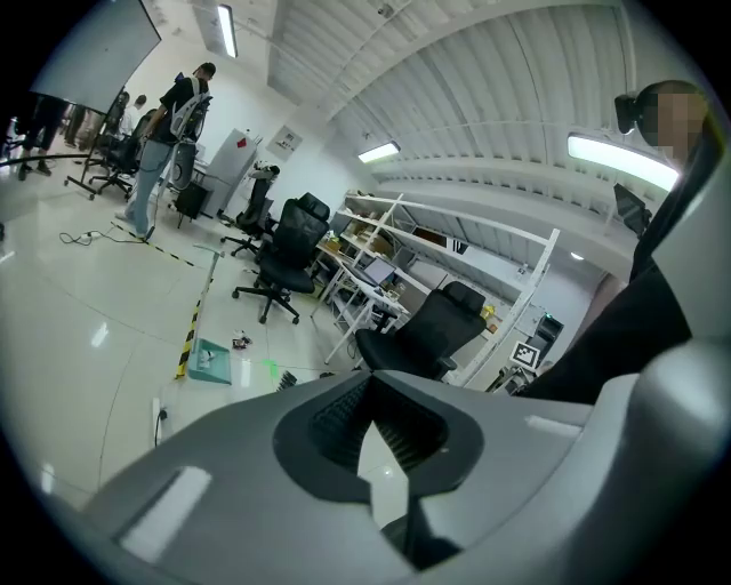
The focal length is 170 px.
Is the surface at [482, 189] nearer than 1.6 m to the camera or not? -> no
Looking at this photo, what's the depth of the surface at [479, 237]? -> 1.72 m
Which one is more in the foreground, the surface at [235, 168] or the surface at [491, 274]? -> the surface at [491, 274]
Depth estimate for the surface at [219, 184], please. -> 2.14 m
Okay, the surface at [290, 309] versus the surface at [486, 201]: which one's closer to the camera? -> the surface at [290, 309]
